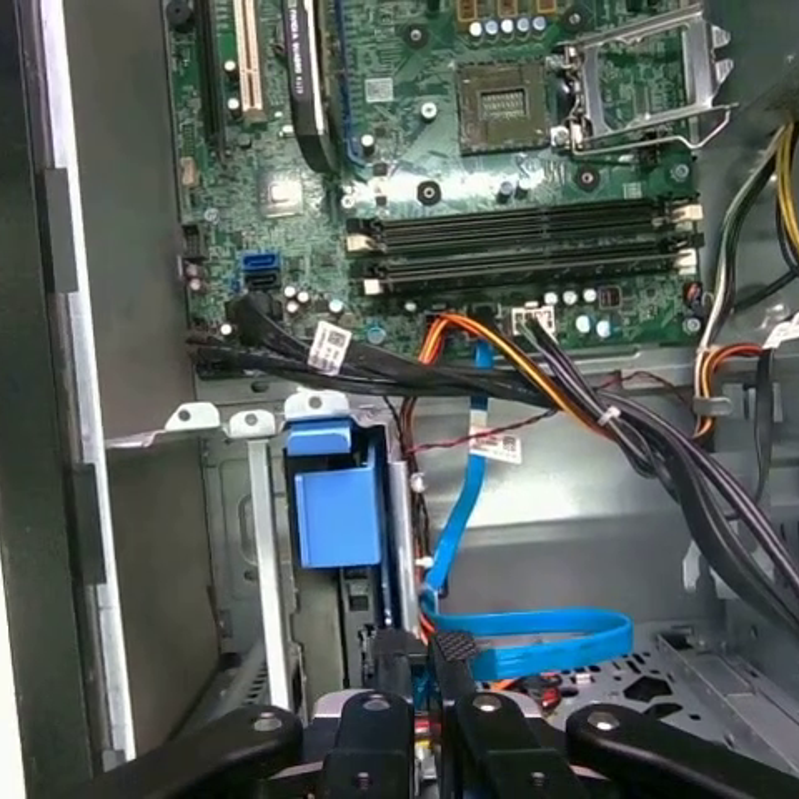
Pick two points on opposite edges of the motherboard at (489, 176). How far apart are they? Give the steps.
Physical size ≈ 24.5 cm
Edges: (177, 176), (693, 176)
Size in pixels = 693 - 177 = 516 px
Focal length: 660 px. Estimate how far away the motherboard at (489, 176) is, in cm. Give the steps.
Distance = focal length * physical size / size in pixels = 660 * 24.5 / 516 = 31.3 cm
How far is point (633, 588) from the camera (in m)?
0.33
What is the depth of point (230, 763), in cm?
9.9
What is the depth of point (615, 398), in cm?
26.8
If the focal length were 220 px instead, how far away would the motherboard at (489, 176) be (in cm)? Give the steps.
Distance = focal length * physical size / size in pixels = 220 * 24.5 / 516 = 10.4 cm
